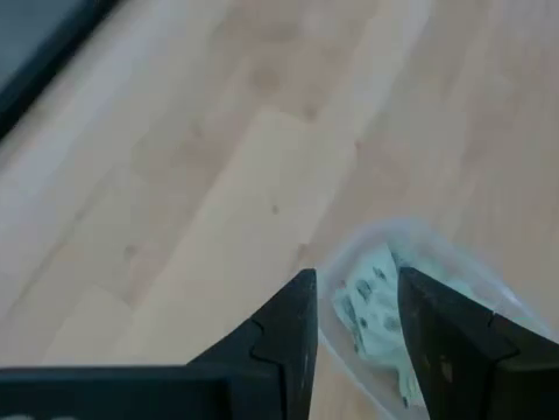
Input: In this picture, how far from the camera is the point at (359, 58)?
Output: approx. 33.1 centimetres
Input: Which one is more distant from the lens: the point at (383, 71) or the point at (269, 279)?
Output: the point at (383, 71)
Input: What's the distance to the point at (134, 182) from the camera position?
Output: approx. 32.8 centimetres
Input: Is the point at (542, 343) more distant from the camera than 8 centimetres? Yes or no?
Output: no
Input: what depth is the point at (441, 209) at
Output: approx. 27.0 centimetres
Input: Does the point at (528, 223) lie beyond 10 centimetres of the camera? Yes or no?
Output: yes
